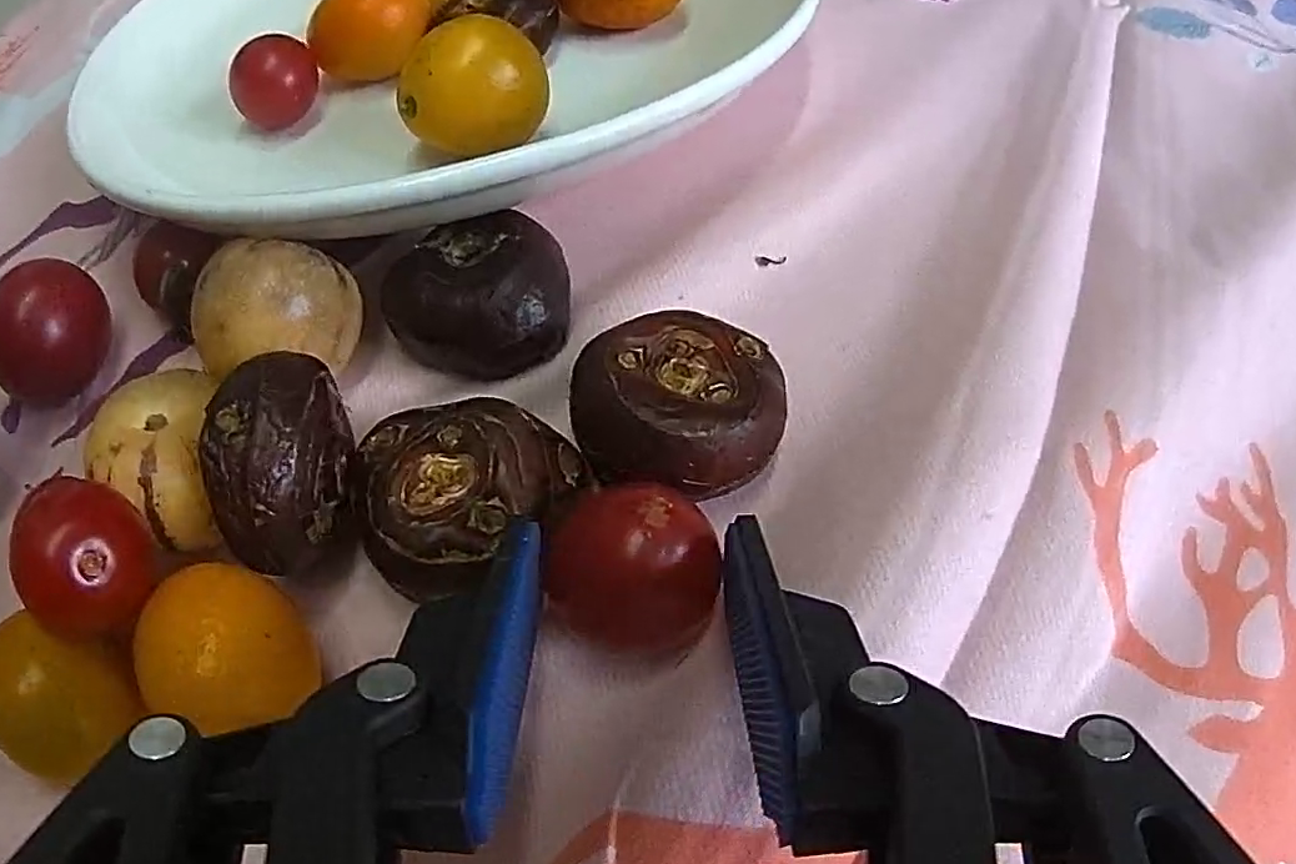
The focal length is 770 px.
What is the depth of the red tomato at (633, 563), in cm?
12.8
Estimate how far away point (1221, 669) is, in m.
0.109
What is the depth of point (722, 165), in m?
0.207
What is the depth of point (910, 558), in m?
0.127
